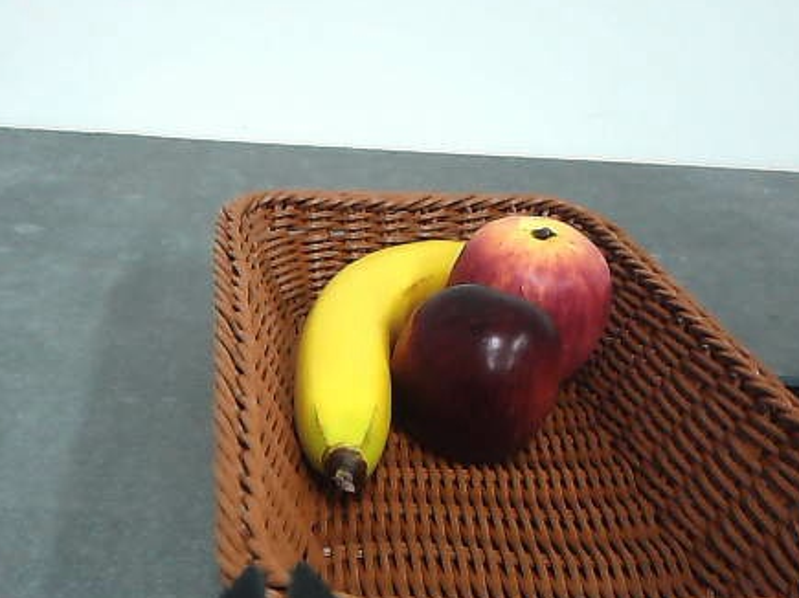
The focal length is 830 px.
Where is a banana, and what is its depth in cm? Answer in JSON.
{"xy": [355, 358], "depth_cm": 31.3}
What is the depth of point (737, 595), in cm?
26.5
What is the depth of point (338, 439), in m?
0.283
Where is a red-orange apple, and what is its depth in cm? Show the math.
Pixel: (539, 279)
Edges: (481, 228), (601, 333)
Span in pixels = sqrt((601 - 481)^2 + (333 - 228)^2) = 159 px
Real span ≈ 6.7 cm
Depth = focal length * real span / span in pixels = 830 * 6.7 / 159 = 35.0 cm
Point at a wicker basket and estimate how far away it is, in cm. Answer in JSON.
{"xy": [706, 556], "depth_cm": 28.1}
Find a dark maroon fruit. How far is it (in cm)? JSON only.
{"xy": [476, 367], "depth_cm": 30.0}
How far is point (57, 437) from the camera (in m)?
0.345
